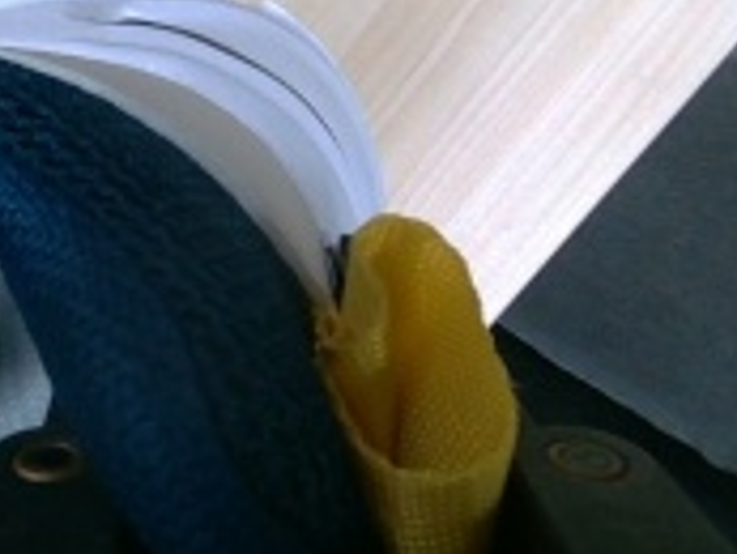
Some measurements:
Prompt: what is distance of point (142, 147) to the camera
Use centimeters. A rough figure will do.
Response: 7 cm

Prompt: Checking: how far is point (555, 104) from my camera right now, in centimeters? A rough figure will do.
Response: 35 cm

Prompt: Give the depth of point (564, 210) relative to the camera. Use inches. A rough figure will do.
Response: 14 in

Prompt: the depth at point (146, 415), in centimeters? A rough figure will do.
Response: 7 cm

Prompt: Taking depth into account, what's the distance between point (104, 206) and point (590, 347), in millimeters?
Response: 460 mm

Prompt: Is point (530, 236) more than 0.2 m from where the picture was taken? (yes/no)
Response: Yes

